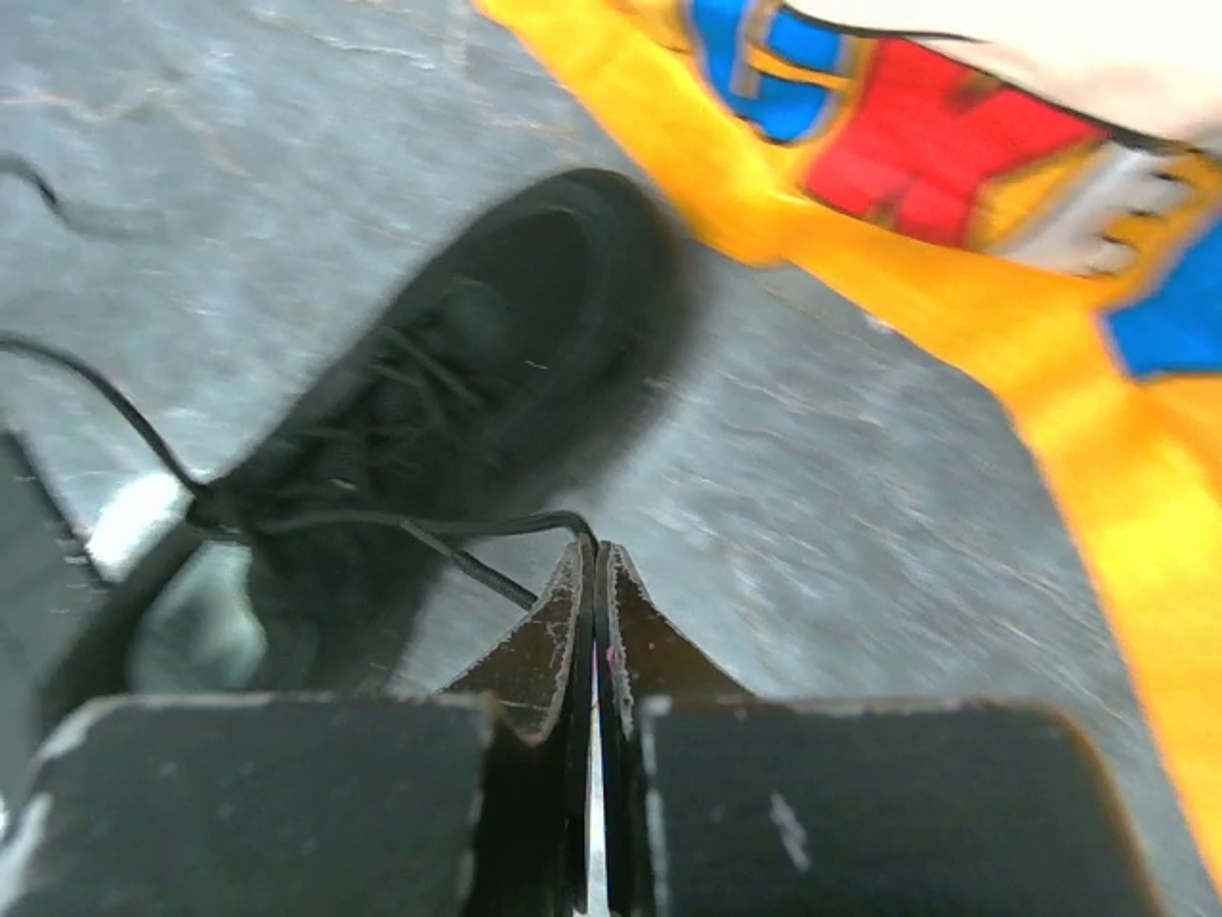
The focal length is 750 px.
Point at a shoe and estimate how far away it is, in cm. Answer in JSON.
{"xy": [520, 335], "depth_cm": 24.0}
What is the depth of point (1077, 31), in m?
0.157
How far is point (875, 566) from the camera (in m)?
0.277
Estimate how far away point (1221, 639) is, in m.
0.234
